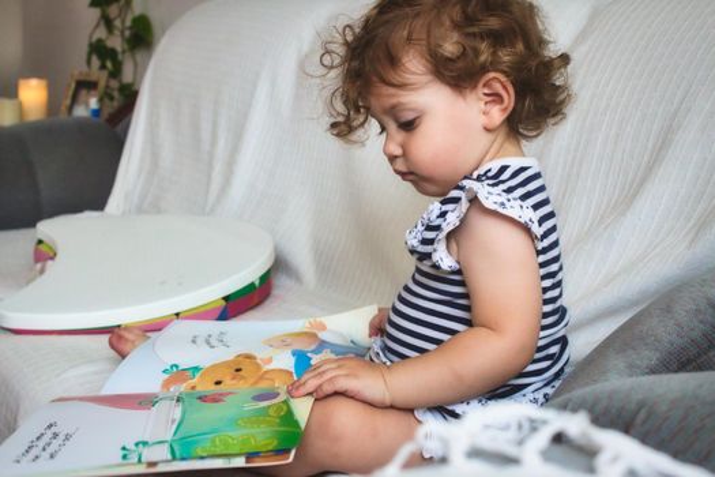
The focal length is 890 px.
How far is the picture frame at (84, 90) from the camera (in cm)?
329.9
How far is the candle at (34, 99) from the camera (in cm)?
333.0
